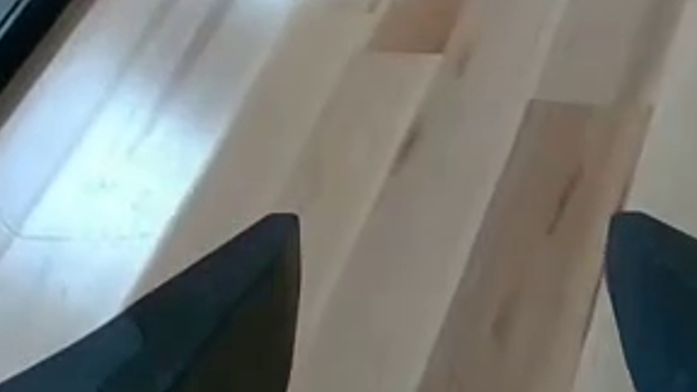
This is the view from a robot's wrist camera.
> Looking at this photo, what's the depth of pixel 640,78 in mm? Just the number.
257
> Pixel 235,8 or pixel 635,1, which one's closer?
pixel 635,1
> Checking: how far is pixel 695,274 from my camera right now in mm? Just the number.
83
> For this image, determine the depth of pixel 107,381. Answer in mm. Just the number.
64
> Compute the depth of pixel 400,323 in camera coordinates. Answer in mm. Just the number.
252
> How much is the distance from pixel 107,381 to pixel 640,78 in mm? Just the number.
232
